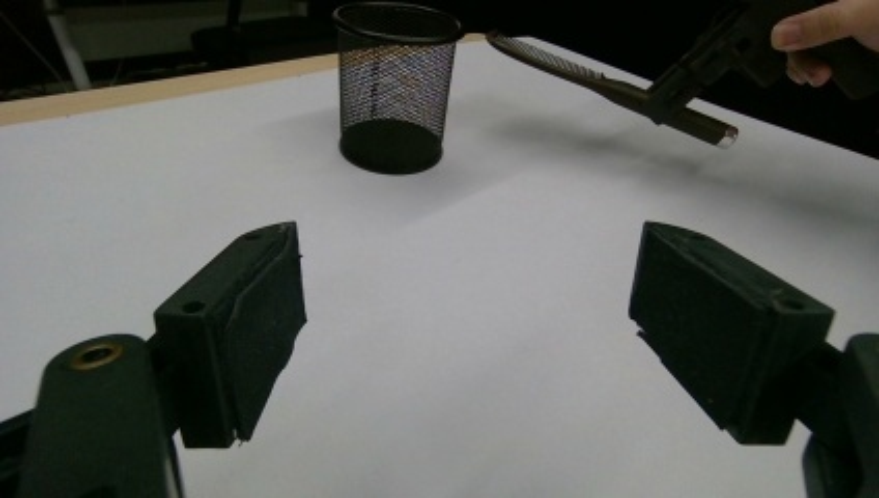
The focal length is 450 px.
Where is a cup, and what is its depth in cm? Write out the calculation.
Pixel: (399, 135)
Opposite edges: (341, 88), (448, 88)
Apparent size = 448 − 341 = 107 px
Physical size ≈ 7.5 cm
Distance = focal length × physical size ÷ apparent size = 450 × 7.5 ÷ 107 = 31.5 cm
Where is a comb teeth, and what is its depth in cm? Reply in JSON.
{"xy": [569, 67], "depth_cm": 37.1}
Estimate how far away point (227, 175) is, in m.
0.313
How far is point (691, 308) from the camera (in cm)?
8.6
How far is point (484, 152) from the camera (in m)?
0.386
